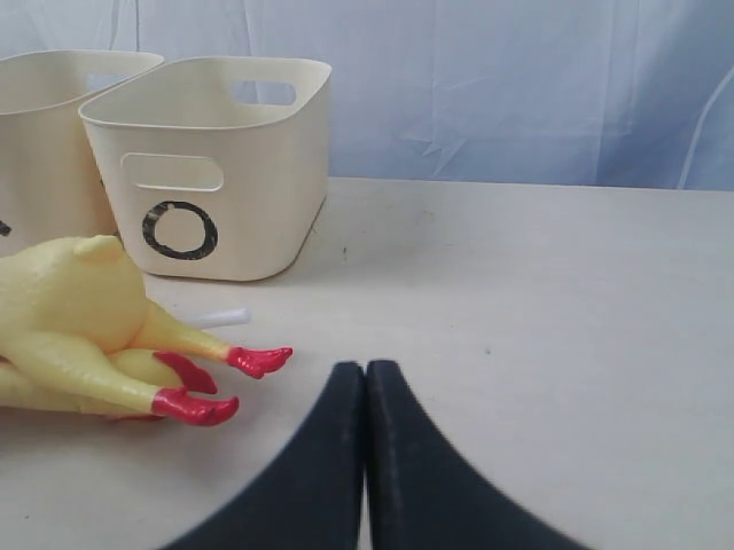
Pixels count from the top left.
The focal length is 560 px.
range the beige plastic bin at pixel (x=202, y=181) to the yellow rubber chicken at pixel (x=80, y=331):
18.1 centimeters.
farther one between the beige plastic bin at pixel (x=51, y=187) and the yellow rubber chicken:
The beige plastic bin.
